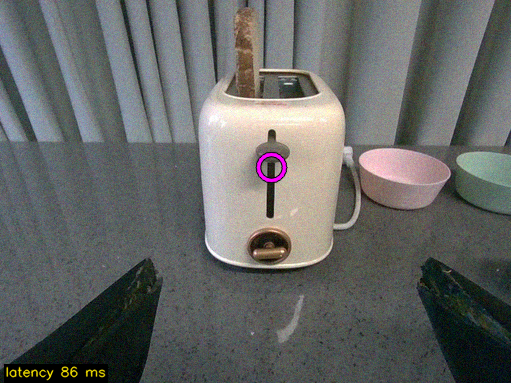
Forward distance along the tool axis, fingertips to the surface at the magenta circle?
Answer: 15 centimeters.
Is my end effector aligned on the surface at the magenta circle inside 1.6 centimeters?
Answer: No.
